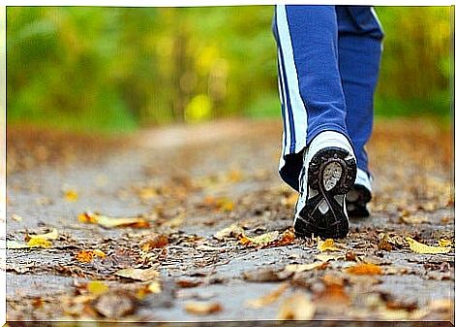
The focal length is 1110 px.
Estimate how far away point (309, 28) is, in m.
2.071
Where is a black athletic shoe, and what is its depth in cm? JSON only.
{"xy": [325, 187], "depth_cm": 199.1}
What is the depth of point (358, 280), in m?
1.787
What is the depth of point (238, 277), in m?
1.834
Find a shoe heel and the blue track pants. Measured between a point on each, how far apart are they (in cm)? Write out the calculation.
Shoe heel: at (332, 171), depth ≈ 196.9 cm
Blue track pants: at (325, 77), depth ≈ 204.6 cm
Offset across the image ≈ 17.3 cm
Depth offset = 204.6 − 196.9 = 7.7 cm
Straight-line distance = √(offset across the image² + depth offset²) = √(17.3² + 7.7²) = 18.9 cm
